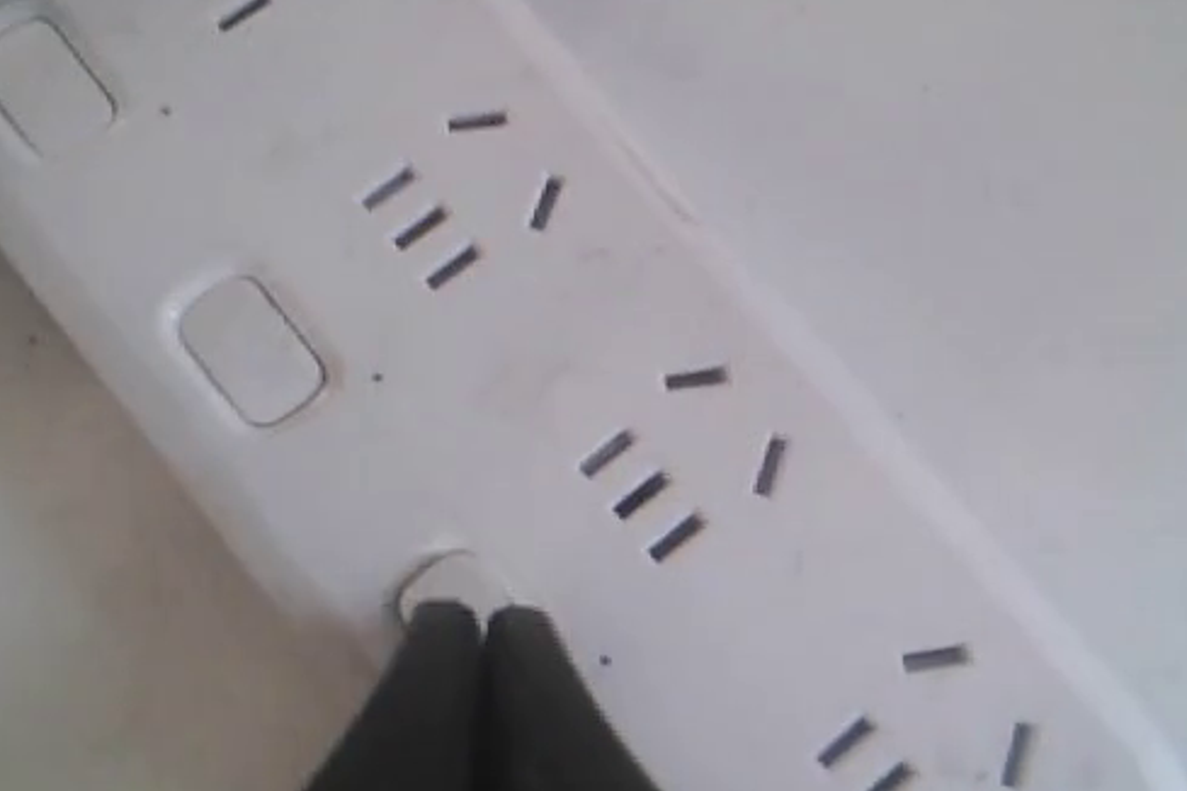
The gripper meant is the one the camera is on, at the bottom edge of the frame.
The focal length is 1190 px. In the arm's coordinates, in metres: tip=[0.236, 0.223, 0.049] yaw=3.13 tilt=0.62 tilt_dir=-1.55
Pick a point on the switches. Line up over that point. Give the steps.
Switches: pixel (256, 353)
Spot straight below the gripper: (487, 757)
Offset right in the image ≈ -0.028 m
Offset up in the image ≈ 0.045 m
Image right, in the arm's axes = (cos(yaw), sin(yaw)) = (cos(3.13), sin(3.13)) = (-1.000, 0.012)
Image up, in the arm's axes = (-sin(yaw), cos(yaw)) = (-0.012, -1.000)
Move = offset right × image right + offset up × image up = -0.028 × (-1.000, 0.012) + 0.045 × (-0.012, -1.000) = (0.027, -0.045) m
Target = tip + move = (0.236, 0.223) + (0.027, -0.045) = (0.263, 0.178) m
Length of the move = √(0.027² + (-0.045)²) = 0.052 m
Lined up already (within 0.02 m)? 0.052 ≥ 0.02, so no
